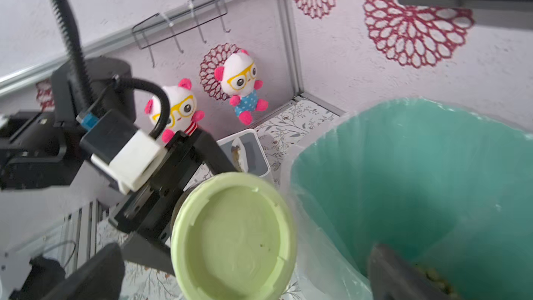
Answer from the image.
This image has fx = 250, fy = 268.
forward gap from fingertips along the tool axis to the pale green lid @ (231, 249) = 39 millimetres
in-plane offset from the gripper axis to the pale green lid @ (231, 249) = left by 10 millimetres, down by 46 millimetres
